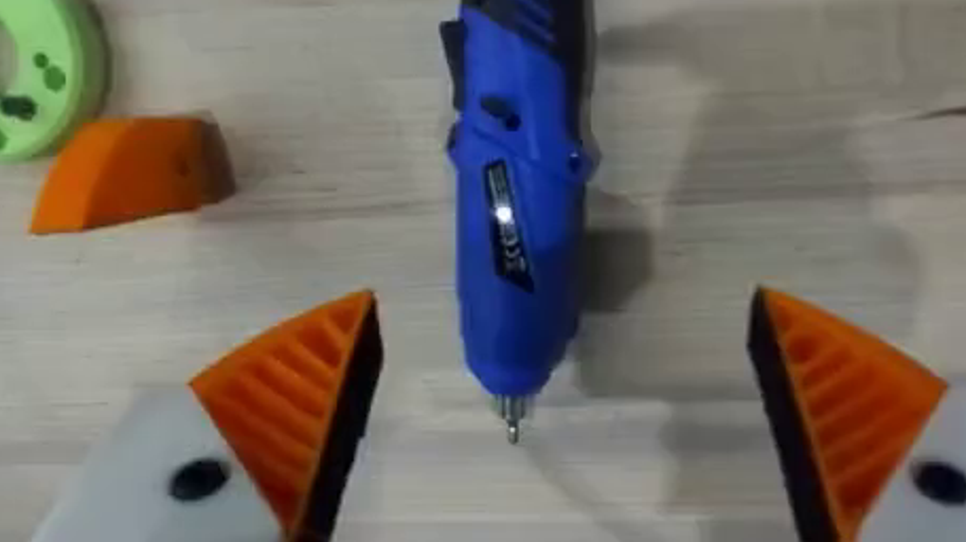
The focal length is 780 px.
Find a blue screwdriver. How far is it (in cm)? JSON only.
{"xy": [513, 39], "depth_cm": 28.7}
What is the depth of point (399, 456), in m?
0.362
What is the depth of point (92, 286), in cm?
35.9
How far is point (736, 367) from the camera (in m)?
0.341
